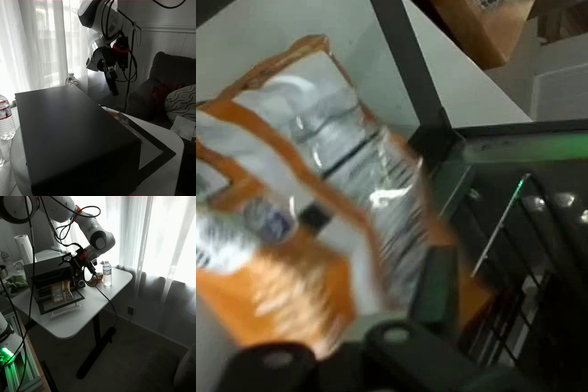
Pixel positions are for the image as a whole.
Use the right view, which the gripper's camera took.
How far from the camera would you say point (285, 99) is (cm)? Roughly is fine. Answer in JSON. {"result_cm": 28}
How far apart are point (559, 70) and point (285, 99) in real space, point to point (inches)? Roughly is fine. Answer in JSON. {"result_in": 81}
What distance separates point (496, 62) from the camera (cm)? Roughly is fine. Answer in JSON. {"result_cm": 54}
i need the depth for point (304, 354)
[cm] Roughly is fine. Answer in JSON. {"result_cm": 11}
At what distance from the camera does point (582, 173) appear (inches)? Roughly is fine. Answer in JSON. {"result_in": 15}
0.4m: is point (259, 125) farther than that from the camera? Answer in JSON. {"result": false}
